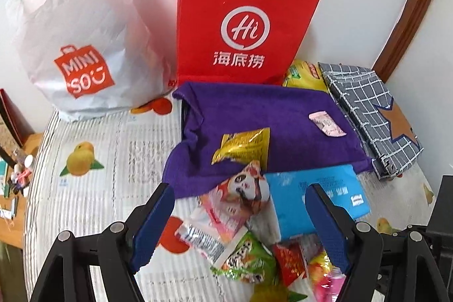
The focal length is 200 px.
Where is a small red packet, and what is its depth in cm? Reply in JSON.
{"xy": [289, 264], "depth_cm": 19.2}
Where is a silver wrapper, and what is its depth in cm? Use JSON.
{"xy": [198, 238], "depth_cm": 22.0}
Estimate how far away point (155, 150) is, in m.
0.302
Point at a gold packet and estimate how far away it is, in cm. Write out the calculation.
Location: (243, 145)
Opposite edges: (220, 143), (268, 149)
Span in pixels = sqrt((268 - 220)^2 + (149 - 143)^2) = 48 px
Actual span ≈ 6.9 cm
Distance = focal length * actual span / span in pixels = 200 * 6.9 / 48 = 28.8 cm
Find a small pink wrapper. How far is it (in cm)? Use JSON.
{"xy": [326, 124], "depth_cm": 39.0}
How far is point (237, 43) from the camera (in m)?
0.333
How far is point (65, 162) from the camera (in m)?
0.240
